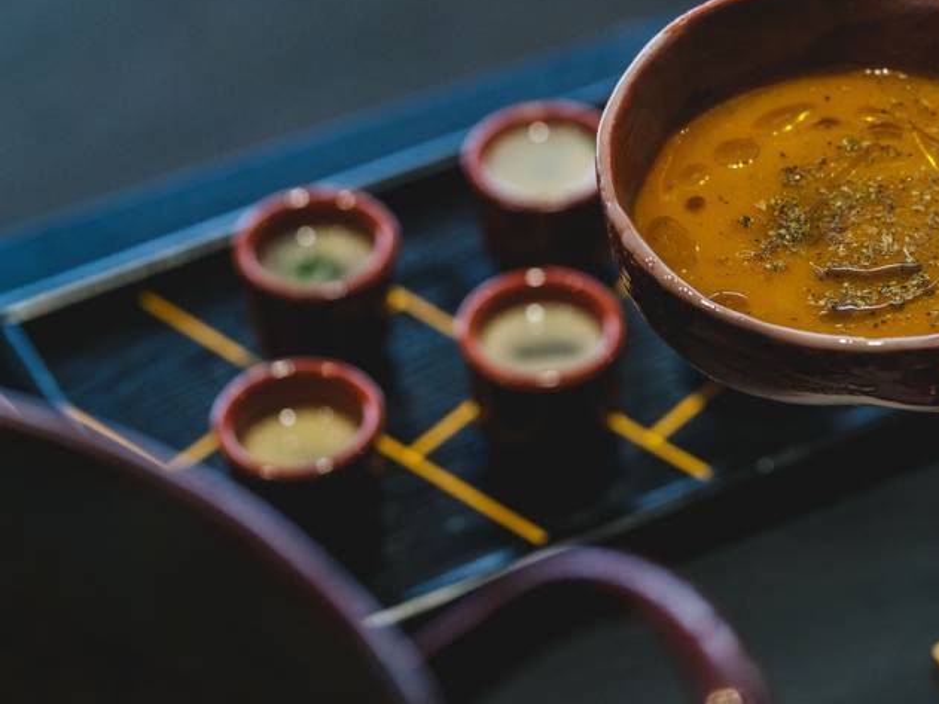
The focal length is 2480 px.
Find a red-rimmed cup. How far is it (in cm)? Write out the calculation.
Position in the image: (325, 475)
Edges: (261, 363), (375, 560)
Span in the image = √((375 − 261)² + (560 − 363)²) = 228 px
Actual span ≈ 7.5 cm
Distance from the camera = focal length × actual span / span in the image = 2480 × 7.5 / 228 = 81.6 cm
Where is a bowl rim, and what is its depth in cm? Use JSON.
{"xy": [854, 343], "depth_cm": 51.1}
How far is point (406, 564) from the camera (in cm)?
81.9
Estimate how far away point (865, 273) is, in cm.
53.8
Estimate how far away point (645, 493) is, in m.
0.835
